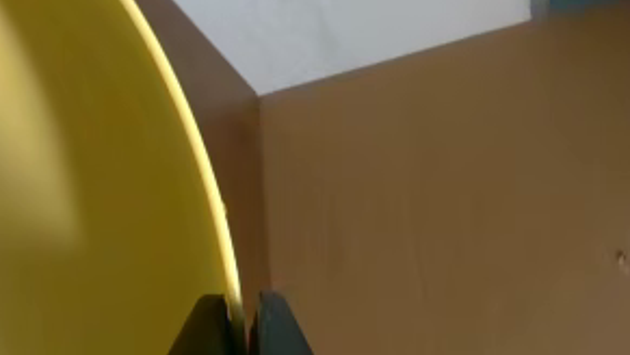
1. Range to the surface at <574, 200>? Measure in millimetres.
696 mm
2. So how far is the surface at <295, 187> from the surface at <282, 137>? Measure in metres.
0.07 m
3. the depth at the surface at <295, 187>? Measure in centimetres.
83 cm
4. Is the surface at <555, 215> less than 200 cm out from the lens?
Yes
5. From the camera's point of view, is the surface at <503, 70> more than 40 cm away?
Yes
